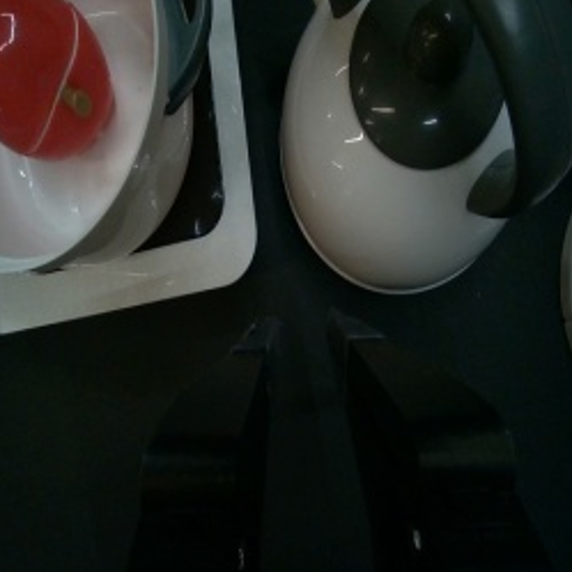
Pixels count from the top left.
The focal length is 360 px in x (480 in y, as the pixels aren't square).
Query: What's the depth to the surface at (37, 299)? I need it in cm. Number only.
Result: 18.2
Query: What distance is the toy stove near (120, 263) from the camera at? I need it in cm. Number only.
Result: 17.8
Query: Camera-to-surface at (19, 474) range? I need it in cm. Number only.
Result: 20.4
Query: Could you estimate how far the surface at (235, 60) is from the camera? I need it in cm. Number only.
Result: 17.7
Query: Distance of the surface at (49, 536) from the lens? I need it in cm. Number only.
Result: 20.0
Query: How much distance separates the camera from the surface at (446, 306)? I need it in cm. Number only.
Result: 18.9
